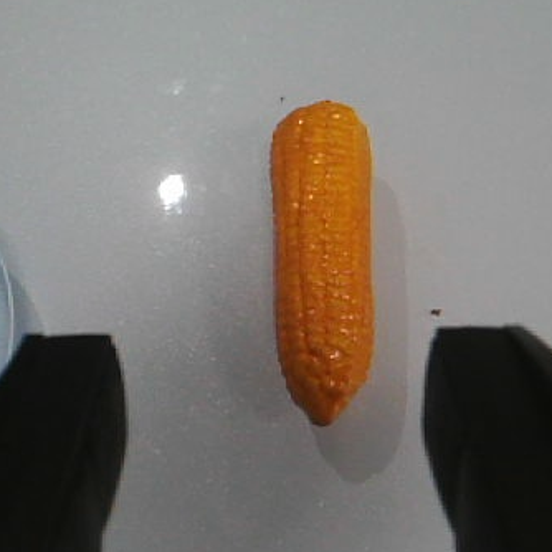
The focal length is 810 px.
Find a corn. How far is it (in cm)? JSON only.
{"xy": [319, 147], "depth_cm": 34.0}
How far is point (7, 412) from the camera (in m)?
0.094
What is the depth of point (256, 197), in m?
0.386
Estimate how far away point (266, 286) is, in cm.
36.3
